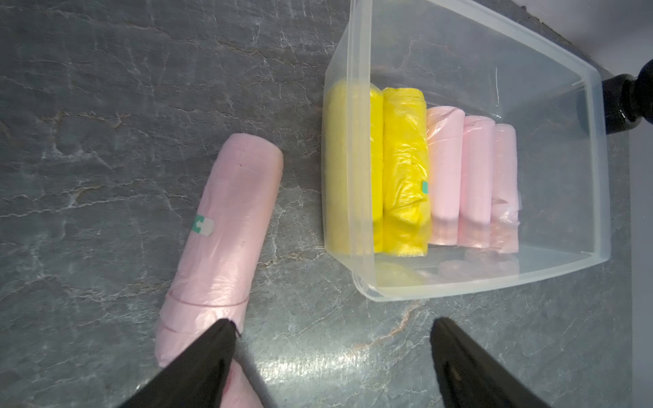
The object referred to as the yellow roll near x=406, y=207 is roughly 13.8 centimetres long.
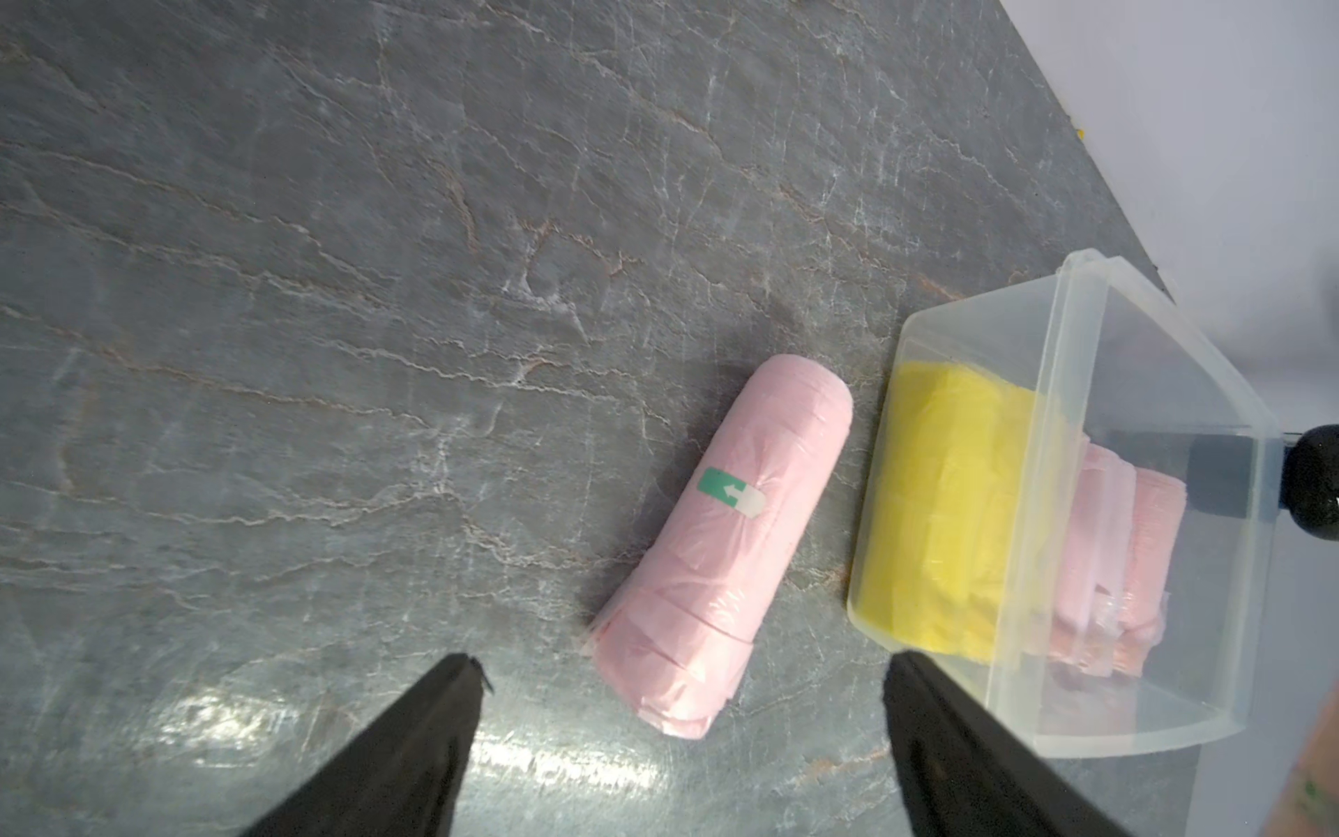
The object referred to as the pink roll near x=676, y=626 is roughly 14.0 centimetres long.
